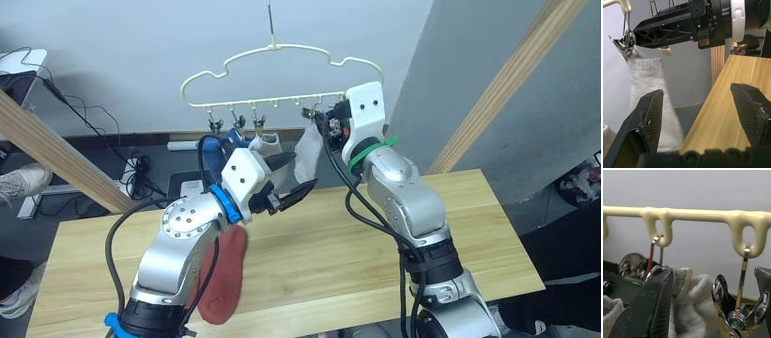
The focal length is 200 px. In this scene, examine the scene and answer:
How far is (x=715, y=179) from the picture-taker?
744 mm

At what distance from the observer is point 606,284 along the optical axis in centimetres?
116.7

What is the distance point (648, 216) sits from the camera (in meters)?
0.13

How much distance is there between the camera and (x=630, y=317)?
2.61 inches

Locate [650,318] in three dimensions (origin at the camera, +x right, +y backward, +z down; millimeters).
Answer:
(-12, -65, 21)

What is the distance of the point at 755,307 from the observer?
89mm

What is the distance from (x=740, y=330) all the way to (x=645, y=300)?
51 millimetres

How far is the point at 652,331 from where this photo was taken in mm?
63

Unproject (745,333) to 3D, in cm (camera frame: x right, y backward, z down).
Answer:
(2.8, -9.4, 3.8)

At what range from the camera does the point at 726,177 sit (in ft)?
2.38

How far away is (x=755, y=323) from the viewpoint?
0.290 feet

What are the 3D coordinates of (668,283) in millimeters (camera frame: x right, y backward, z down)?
(-8, -89, 13)

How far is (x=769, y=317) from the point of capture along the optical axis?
0.278 feet
